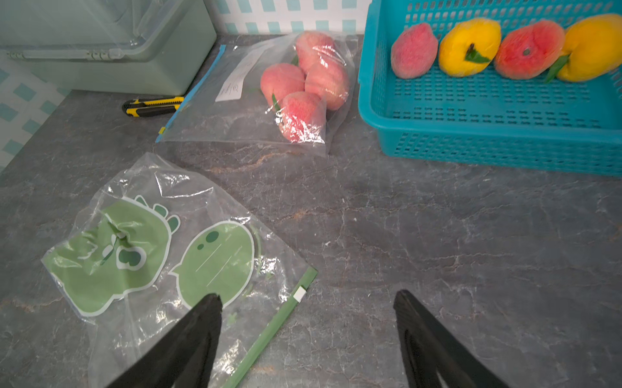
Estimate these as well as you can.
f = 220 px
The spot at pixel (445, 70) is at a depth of 343 mm.
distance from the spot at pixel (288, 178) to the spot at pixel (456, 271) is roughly 241 mm
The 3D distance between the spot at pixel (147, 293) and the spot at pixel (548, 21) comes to 637 mm.
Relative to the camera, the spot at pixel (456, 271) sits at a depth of 249 mm.
